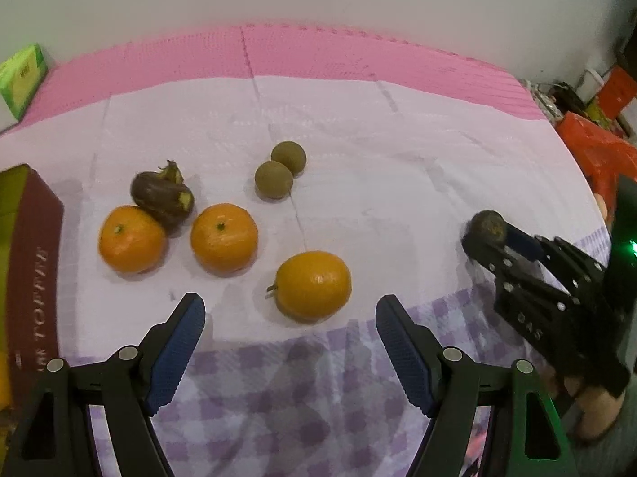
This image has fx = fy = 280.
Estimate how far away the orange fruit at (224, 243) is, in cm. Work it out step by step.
Real size ≈ 3.8 cm
Edge pixels: (224, 203), (224, 273)
Size in pixels = 273 - 203 = 70 px
Depth = focal length · real size / size in pixels = 280 · 3.8 / 70 = 15.2 cm
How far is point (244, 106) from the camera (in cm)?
23.1
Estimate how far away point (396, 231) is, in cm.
18.9
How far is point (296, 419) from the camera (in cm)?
12.4
